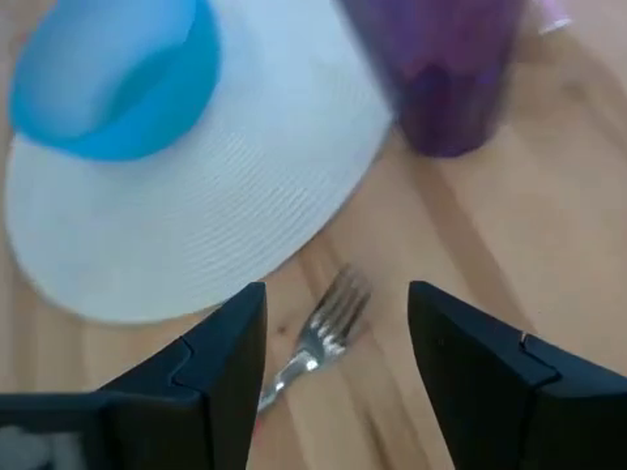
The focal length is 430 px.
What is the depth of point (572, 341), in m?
0.191
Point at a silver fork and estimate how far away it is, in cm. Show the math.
Pixel: (327, 333)
Endpoints: (299, 335), (336, 360)
Span in the image = √((336 - 299)² + (360 - 335)²) = 45 px
Actual span ≈ 2.5 cm
Distance from the camera = focal length · actual span / span in the image = 430 · 2.5 / 45 = 23.9 cm
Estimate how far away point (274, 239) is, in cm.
26.5
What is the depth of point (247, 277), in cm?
26.3
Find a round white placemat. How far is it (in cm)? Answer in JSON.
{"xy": [144, 235], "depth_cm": 30.8}
